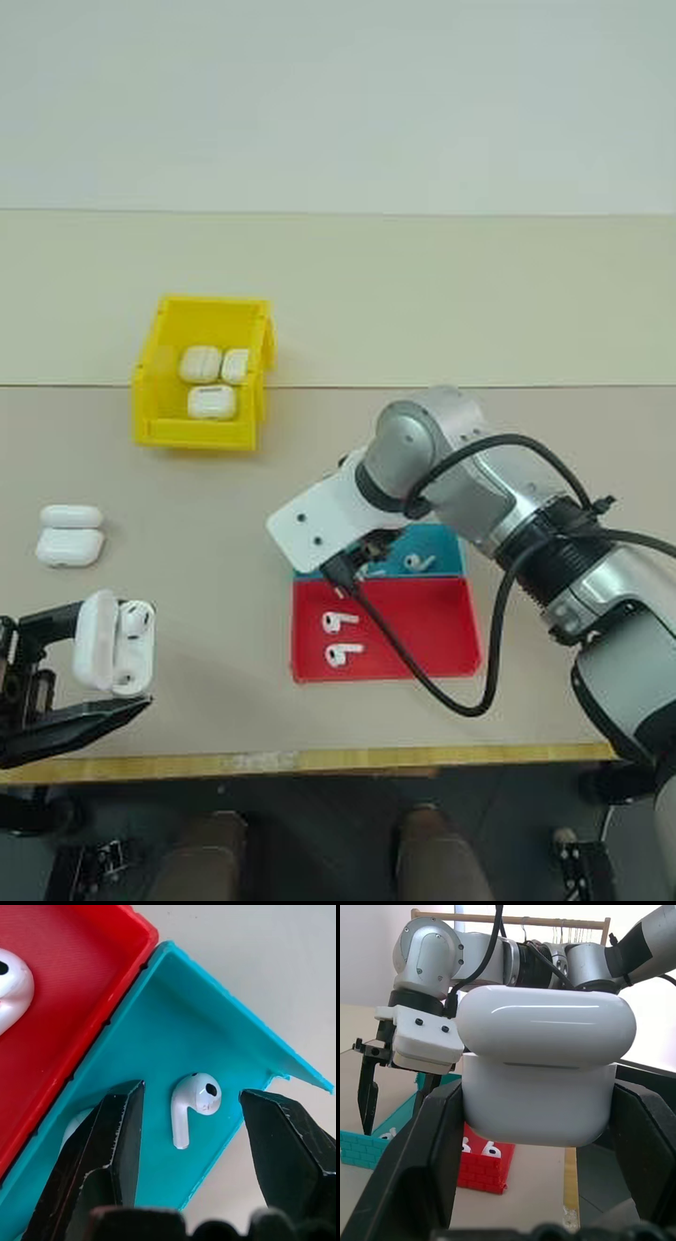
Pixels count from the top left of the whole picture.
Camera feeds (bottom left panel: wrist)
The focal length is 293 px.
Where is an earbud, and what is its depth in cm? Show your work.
Location: (189, 1105)
Endpoints: (171, 1128), (213, 1077)
Apparent size = √((213 − 171)² + (1128 − 1077)²) = 66 px
Actual size ≈ 2.6 cm
Depth = focal length × actual size / apparent size = 293 × 2.6 / 66 = 11.5 cm
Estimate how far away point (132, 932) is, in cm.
8.1
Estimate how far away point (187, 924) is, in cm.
10.1
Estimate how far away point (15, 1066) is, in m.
0.09
